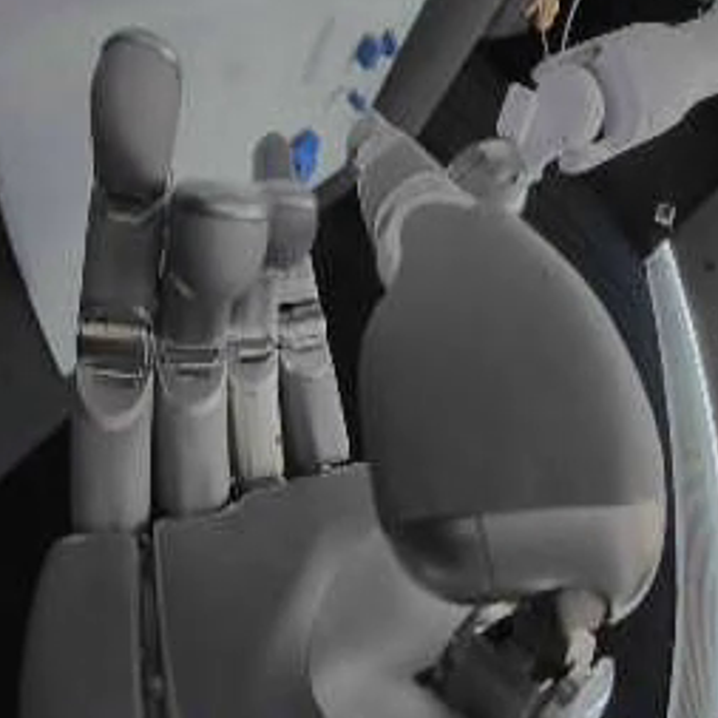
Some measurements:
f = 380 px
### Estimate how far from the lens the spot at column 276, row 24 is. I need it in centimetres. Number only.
18.0

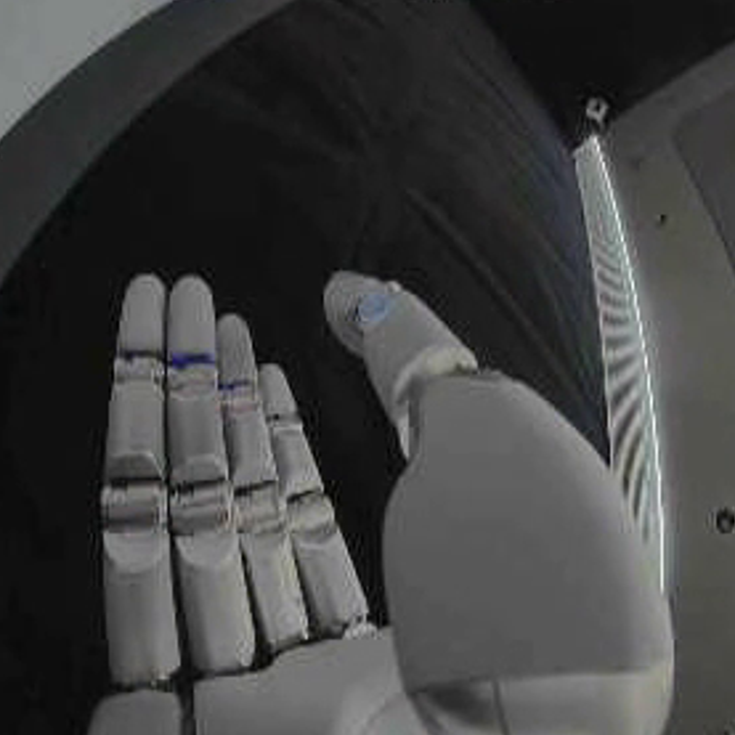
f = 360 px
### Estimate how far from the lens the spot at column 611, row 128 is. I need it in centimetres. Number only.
238.8

